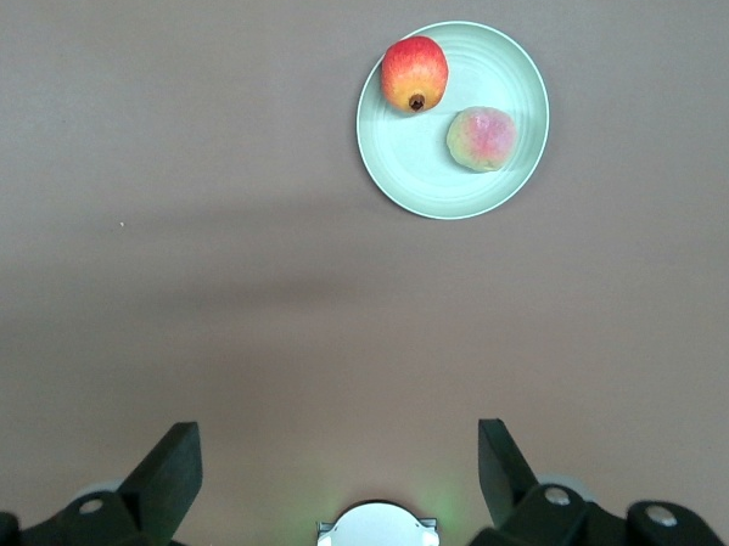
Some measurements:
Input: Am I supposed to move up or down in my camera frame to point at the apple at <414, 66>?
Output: Up.
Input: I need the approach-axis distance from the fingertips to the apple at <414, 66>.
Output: 35.2 cm.
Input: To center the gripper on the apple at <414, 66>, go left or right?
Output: Right.
